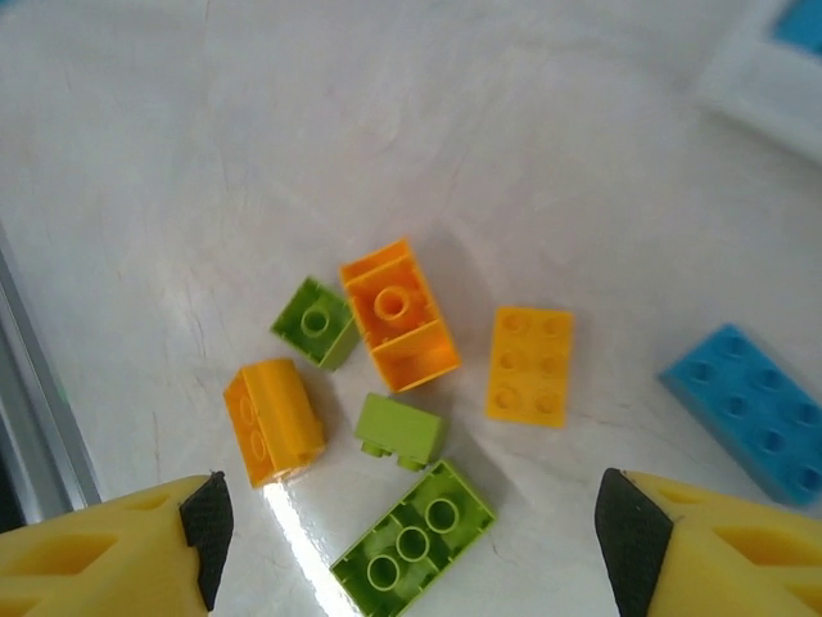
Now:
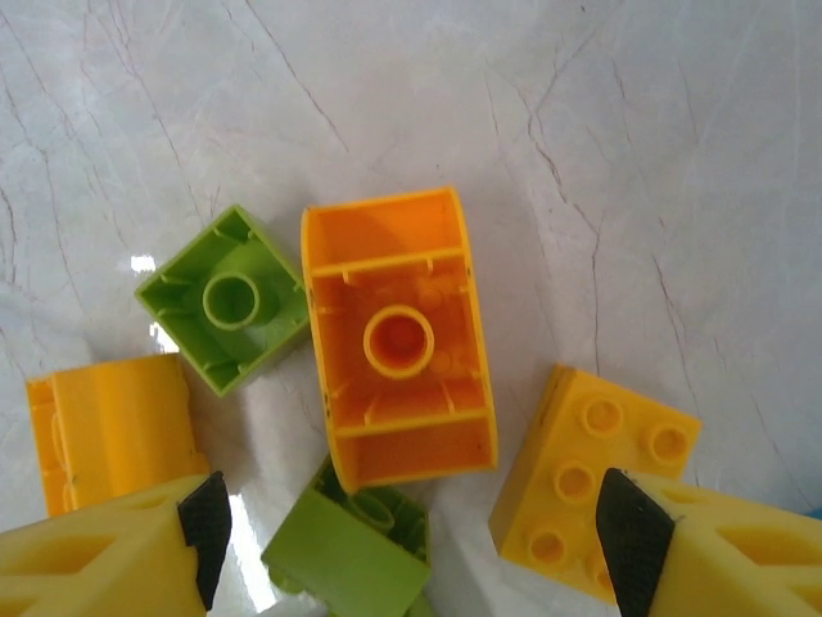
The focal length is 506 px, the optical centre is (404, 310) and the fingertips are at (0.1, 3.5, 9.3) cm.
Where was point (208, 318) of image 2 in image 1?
[306, 334]
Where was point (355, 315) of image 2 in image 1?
[370, 299]
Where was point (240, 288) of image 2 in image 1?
[318, 317]
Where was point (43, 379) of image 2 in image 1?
[235, 377]
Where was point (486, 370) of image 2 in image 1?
[433, 303]
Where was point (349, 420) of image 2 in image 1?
[377, 344]
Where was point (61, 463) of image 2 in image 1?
[248, 423]
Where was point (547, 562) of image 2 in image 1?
[507, 407]
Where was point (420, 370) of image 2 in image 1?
[403, 313]
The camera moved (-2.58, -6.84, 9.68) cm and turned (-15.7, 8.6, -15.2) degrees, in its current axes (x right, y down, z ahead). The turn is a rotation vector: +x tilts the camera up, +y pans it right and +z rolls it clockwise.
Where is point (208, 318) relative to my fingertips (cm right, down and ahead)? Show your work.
In image 1: (306, 334)
Lens distortion: small
Without the rotation = (306, 334) rotated by (15.7, -8.6, 15.2) degrees = (236, 153)
Shift in y = 153 − 318 = -165 px
Pixels from centre = 153 − 310 = -157 px
Depth = (focal length × move down − pixels from centre × move ahead) ÷ shift = (506 × (-6.84) − (-157) × 9.68) ÷ (-165) = (-3461.04 − (-1519.76)) ÷ (-165) = -1941.28 ÷ (-165) = 11.8 cm
Right of the camera = (x − centre x) × depth ÷ focal length = (208 − 404) × 11.8 ÷ 506 = -4.6 cm
Down from the camera = (y − centre y) × depth ÷ focal length = (318 − 310) × 11.8 ÷ 506 = 0.2 cm
Offset = (right, down, depth) − fingertips = (-4.6, 0.2, 11.8) − (0.1, 3.5, 9.3) = (-4.7, -3.3, 2.5) cm
Between the fingers? no
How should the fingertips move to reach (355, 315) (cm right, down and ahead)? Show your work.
In image 1: (370, 299)
Lens distortion: small
Without the rotation = (370, 299) rotated by (15.7, -8.6, 15.2) degrees = (313, 136)
Shift in y = 136 − 315 = -179 px
Pixels from centre = 136 − 310 = -174 px
Depth = (focal length × move down − pixels from centre × move ahead) ÷ shift = (506 × (-6.84) − (-174) × 9.68) ÷ (-179) = (-3461.04 − (-1684.32)) ÷ (-179) = -1776.72 ÷ (-179) = 9.9 cm
Right of the camera = (x − centre x) × depth ÷ focal length = (355 − 404) × 9.9 ÷ 506 = -1.0 cm
Down from the camera = (y − centre y) × depth ÷ focal length = (315 − 310) × 9.9 ÷ 506 = 0.1 cm
Offset = (right, down, depth) − fingertips = (-1.0, 0.1, 9.9) − (0.1, 3.5, 9.3) = (-1.1, -3.4, 0.6) cm
Between the fingers? no
